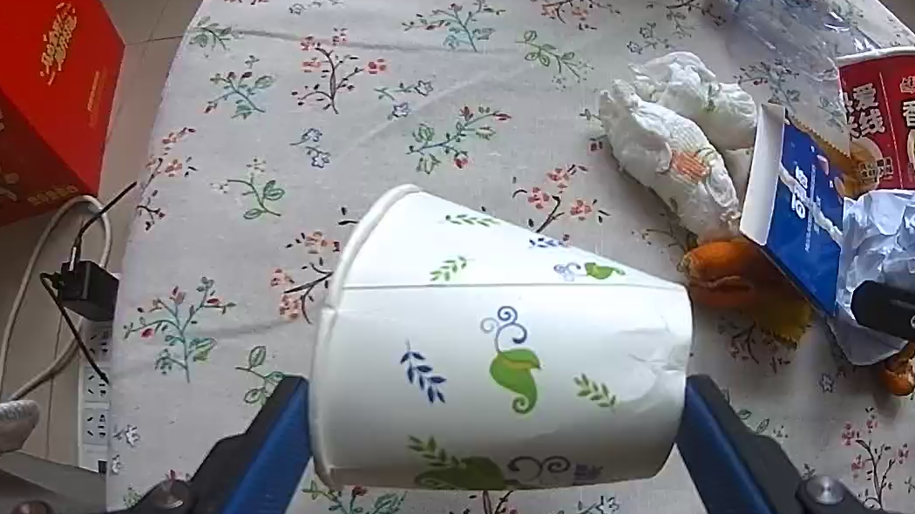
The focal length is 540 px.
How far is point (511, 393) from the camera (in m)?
0.11
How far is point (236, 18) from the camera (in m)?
0.28
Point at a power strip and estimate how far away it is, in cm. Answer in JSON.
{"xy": [95, 385], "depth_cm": 40.2}
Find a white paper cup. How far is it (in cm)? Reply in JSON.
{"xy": [491, 359], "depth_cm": 10.9}
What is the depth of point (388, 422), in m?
0.11
